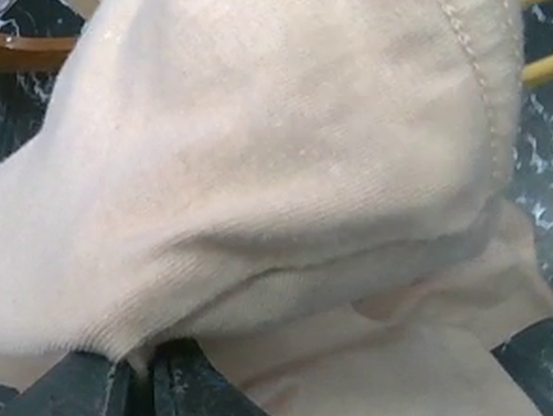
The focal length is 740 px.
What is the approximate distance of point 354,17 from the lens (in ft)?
0.357

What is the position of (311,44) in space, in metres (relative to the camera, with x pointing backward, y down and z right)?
(-0.109, -0.024, 0.005)

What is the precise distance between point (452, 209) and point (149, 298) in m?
0.047

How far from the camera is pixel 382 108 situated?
11.0 cm

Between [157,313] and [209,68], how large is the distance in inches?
1.47

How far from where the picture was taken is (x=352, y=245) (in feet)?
0.379

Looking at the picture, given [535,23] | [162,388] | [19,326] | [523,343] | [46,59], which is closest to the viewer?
[162,388]

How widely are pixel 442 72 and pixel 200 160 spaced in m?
0.037

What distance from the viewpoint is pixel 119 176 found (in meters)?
0.114

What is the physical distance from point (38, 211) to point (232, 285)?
0.119 ft

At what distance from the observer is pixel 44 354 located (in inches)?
4.45

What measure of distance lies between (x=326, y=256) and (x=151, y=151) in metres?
0.031

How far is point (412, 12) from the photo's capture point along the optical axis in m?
0.108

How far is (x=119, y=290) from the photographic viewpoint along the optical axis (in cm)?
10.7

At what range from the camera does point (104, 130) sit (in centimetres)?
11.9

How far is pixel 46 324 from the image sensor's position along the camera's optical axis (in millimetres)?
112

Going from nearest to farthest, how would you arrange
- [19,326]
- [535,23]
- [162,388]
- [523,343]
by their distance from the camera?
1. [162,388]
2. [19,326]
3. [523,343]
4. [535,23]

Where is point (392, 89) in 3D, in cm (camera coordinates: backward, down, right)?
(-11.0, -1.7, 1.6)

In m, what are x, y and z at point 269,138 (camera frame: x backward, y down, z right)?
(-0.109, -0.010, -0.001)

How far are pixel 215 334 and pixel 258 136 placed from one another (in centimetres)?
3.3

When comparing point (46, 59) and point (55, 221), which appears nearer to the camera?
point (55, 221)

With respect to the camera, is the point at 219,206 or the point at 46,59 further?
the point at 46,59
